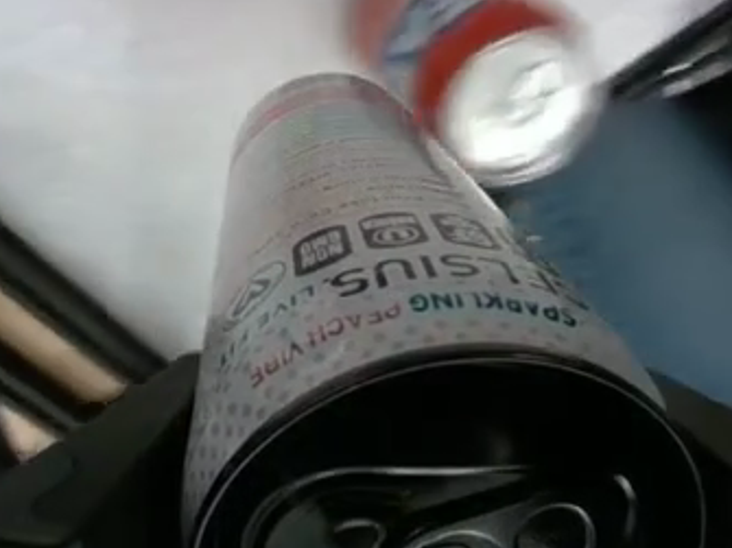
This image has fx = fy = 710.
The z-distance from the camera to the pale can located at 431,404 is 7.4 cm.
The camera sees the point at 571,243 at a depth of 56.0 cm.
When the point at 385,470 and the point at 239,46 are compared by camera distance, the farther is the point at 239,46.
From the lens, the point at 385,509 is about 7.7 cm away.
